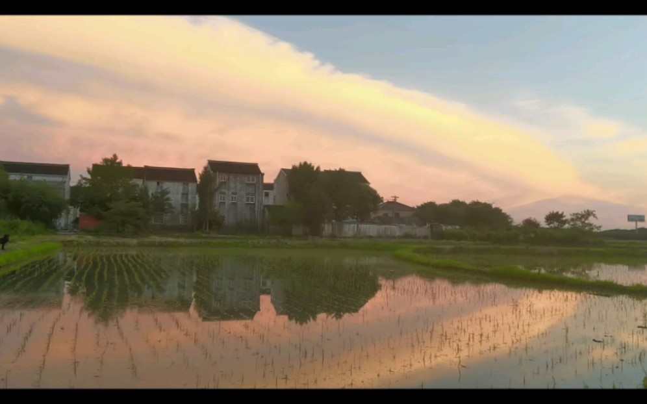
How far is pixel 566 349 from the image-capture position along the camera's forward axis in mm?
6773

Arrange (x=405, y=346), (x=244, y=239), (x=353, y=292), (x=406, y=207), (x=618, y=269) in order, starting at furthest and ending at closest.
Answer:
(x=406, y=207), (x=244, y=239), (x=618, y=269), (x=353, y=292), (x=405, y=346)

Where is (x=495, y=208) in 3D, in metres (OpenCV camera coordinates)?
(17.46, 0.69, 49.66)

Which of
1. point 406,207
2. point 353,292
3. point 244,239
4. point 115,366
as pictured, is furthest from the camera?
point 406,207

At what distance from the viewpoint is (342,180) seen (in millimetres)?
40406

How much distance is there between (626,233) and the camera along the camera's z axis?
5325 centimetres

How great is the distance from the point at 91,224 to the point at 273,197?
73.7 feet

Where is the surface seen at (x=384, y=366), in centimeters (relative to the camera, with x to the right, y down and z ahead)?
(71, 191, 570)

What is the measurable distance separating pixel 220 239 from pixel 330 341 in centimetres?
2512

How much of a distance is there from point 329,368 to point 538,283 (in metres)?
11.7

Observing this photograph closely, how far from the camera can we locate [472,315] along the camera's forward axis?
9.31 metres

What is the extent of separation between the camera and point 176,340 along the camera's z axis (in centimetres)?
663

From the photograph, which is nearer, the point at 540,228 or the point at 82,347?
the point at 82,347

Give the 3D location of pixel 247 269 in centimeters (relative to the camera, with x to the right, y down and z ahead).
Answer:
(-261, 232, 1691)

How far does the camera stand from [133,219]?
3312 centimetres

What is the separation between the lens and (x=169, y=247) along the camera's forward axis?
85.8 ft

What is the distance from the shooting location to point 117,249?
960 inches

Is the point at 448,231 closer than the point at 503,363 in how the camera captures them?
No

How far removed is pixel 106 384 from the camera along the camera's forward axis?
15.5 feet

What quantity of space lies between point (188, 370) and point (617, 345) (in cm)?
598

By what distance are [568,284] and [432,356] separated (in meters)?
10.4

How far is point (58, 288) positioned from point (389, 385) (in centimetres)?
916

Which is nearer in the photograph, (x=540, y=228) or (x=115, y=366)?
(x=115, y=366)
